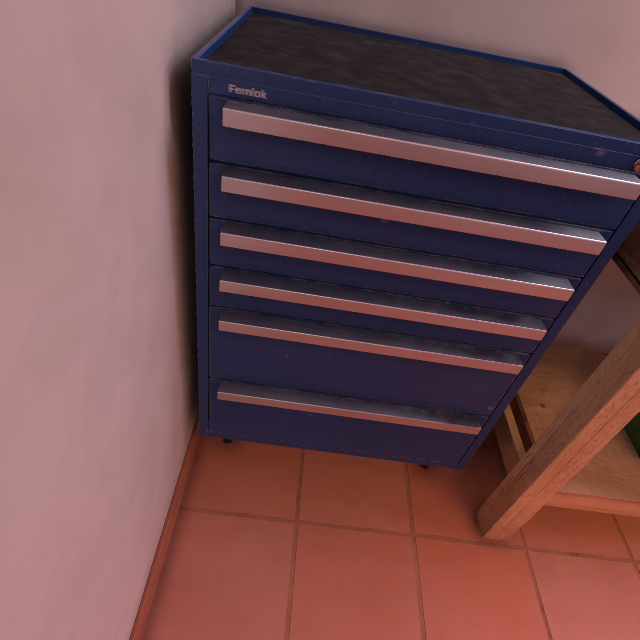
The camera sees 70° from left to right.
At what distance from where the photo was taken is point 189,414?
1.13m

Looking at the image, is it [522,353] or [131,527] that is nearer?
[131,527]

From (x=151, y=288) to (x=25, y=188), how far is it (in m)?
0.34

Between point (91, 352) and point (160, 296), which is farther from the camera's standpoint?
point (160, 296)

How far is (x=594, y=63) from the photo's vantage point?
981mm

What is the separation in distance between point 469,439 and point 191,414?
0.69 meters

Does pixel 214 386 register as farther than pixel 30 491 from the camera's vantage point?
Yes

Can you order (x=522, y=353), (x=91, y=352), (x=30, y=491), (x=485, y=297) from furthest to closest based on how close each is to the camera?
(x=522, y=353) → (x=485, y=297) → (x=91, y=352) → (x=30, y=491)

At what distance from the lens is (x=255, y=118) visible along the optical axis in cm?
59.7

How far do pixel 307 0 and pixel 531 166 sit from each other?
0.62 m

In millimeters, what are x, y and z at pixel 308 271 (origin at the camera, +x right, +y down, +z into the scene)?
(-20, -84, 795)

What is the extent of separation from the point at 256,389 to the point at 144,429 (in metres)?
0.29

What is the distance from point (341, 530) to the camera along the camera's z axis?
45.21 inches

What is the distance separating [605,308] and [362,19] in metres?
1.09

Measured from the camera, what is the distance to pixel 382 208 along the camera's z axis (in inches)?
26.49

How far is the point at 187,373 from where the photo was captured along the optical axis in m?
1.02

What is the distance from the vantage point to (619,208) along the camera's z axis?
0.69 m

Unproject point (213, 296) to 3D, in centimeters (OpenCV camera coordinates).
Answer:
(-19.6, -4.3, 84.2)

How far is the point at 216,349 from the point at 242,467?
44.9 cm

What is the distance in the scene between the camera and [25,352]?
0.36 meters

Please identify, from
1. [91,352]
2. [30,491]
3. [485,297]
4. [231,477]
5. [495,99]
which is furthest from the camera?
[231,477]

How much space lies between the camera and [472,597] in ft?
3.54

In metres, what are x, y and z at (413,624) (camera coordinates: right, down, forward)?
(0.208, 0.676, 1.019)
